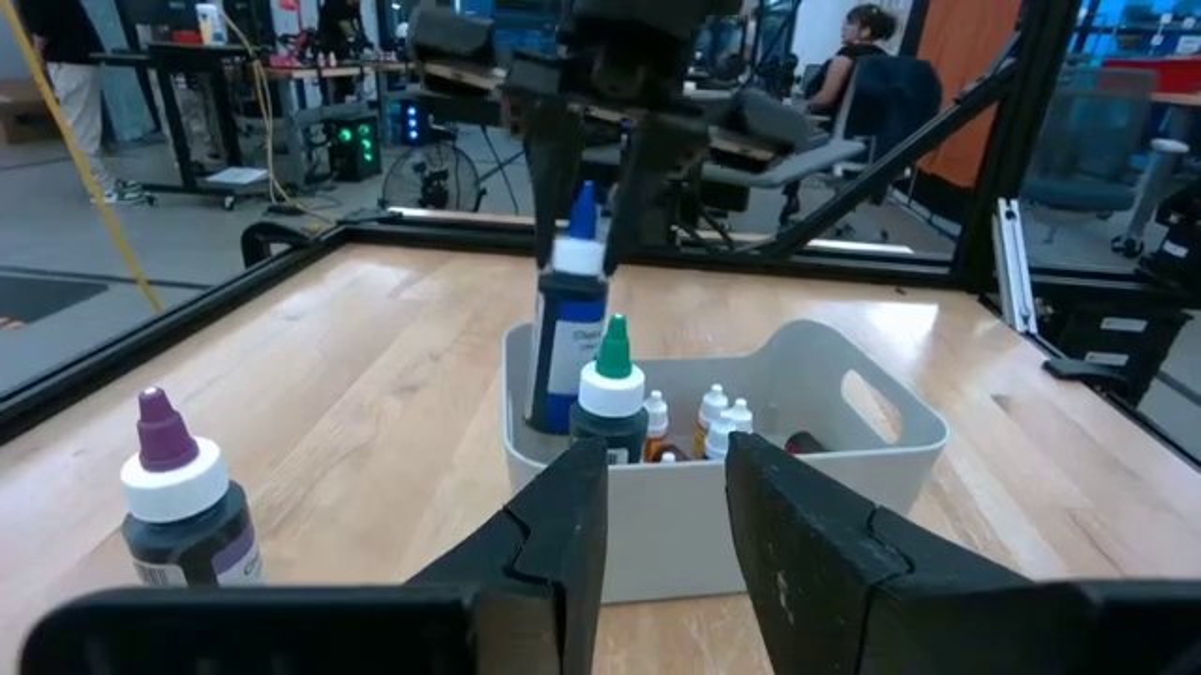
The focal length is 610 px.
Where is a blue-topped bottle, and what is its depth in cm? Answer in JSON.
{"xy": [573, 287], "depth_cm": 27.3}
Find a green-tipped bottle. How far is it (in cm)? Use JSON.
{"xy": [610, 419], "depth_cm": 24.3}
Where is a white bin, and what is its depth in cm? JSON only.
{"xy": [672, 561], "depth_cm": 24.7}
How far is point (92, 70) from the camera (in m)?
3.32
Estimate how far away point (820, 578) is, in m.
0.07
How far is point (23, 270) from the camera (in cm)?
264.9
